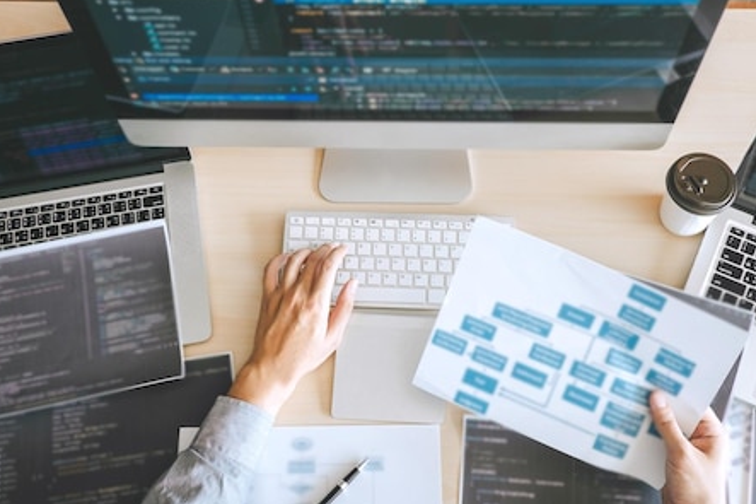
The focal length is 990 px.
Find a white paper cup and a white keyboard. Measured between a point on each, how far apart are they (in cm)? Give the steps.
White paper cup: at (697, 193), depth: about 112.0 cm
White keyboard: at (388, 252), depth: about 117.4 cm
Gap across the image: about 35.5 cm
Depth gap = 117.4 - 112.0 = 5.4 cm
Straight-line distance = sqrt(gap across the image^2 + depth gap^2) = sqrt(35.5^2 + 5.4^2) = 35.9 cm
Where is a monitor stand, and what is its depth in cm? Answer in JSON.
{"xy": [395, 176], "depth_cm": 121.7}
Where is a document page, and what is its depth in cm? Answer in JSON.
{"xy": [572, 349], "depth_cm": 108.4}
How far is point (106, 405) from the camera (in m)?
1.128
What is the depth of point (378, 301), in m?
1.152
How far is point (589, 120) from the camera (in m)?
1.088
